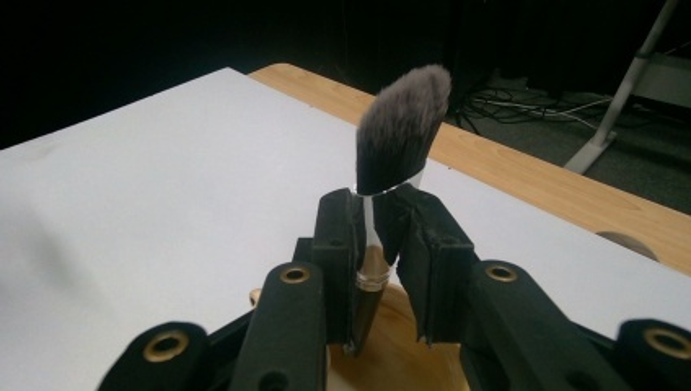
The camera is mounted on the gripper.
- depth excess of the spot at pixel (79, 160) over the spot at pixel (631, 222): 8 cm
- camera-to-spot at pixel (310, 46) distance: 136 cm
- farther object (the spot at pixel (462, 57) | the spot at pixel (108, 287)): the spot at pixel (462, 57)
- real distance the spot at pixel (108, 287) to the spot at pixel (690, 145): 209 cm
